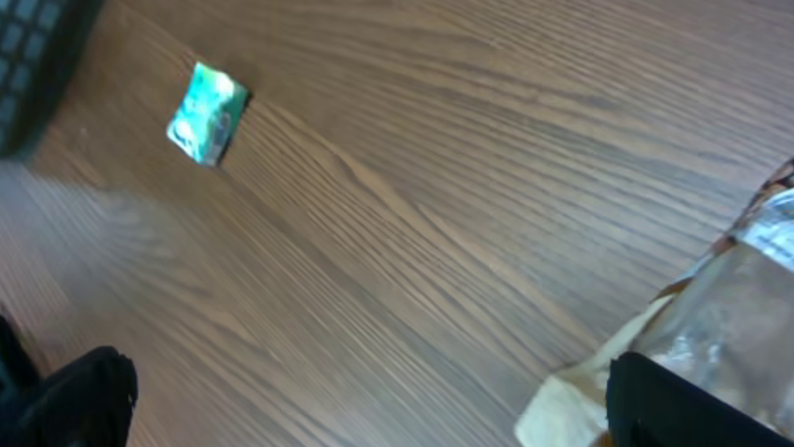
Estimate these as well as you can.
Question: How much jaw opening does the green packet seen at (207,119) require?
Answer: It measures about 4.8 cm.

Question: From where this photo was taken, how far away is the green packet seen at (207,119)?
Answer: It's 43.6 cm away.

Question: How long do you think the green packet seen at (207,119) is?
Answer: Roughly 7.3 cm at its longest.

